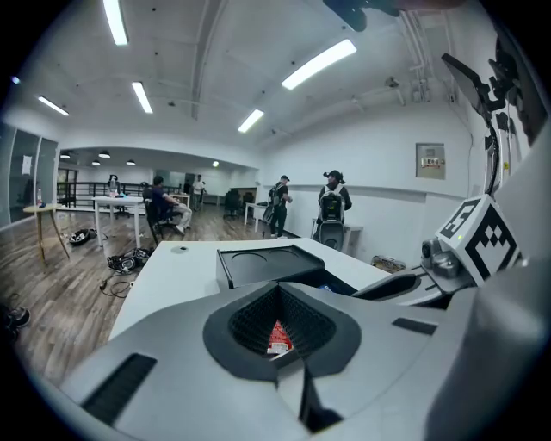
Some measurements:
(1) distance from camera to the spot at pixel (260,309)?
Solution: 0.08 meters
(2) distance from camera to the spot at pixel (251,108)?
Solution: 2.80 meters
(3) distance from camera to the spot at pixel (204,164)?
Solution: 4.40 meters
